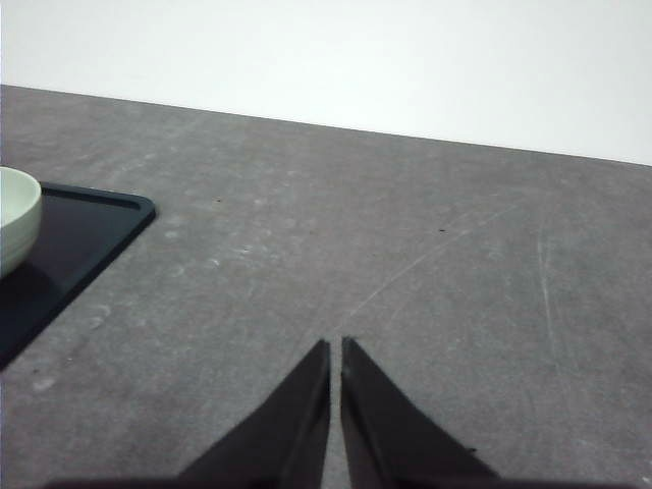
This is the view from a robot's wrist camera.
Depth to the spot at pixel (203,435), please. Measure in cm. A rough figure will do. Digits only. 24
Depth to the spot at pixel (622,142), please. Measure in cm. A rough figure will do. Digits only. 68
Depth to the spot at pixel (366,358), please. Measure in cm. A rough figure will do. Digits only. 11
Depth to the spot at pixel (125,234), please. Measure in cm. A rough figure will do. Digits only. 38
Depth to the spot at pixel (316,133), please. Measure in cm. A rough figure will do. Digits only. 67
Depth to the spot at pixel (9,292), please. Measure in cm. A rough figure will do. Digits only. 31
